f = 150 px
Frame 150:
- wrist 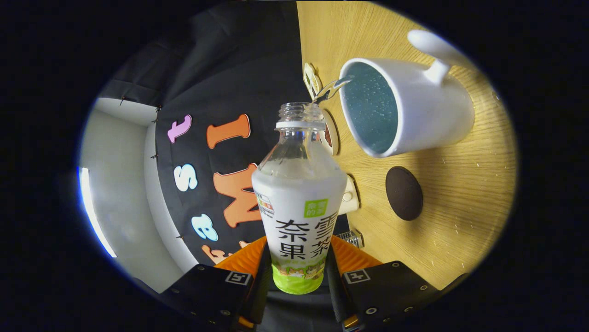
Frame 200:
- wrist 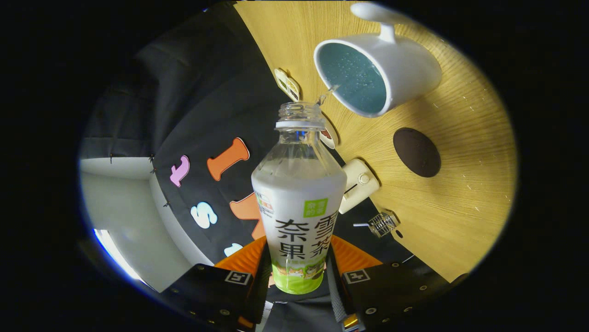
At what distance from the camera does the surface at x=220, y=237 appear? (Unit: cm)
82.5
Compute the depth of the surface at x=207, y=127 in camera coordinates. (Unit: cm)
80.7
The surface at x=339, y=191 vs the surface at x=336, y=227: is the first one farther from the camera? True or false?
False
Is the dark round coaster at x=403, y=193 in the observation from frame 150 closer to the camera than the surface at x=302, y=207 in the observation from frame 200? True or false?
False
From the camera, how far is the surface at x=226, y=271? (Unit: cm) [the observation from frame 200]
6.5
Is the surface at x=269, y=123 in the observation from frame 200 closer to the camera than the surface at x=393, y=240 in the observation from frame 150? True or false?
False
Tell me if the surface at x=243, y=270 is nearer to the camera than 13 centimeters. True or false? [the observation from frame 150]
True
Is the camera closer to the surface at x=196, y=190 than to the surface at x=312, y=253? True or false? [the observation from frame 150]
False
